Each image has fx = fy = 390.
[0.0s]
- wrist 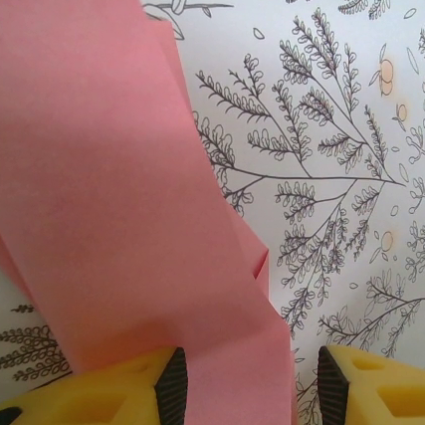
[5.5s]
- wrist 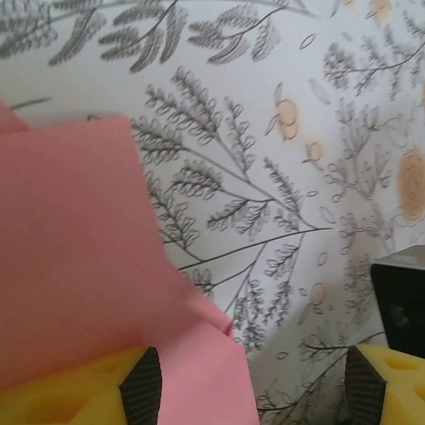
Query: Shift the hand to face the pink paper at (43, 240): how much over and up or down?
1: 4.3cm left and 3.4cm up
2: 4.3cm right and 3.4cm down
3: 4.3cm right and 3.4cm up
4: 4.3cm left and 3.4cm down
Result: 1
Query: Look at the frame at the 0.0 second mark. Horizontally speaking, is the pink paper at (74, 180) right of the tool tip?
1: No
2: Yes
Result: 1
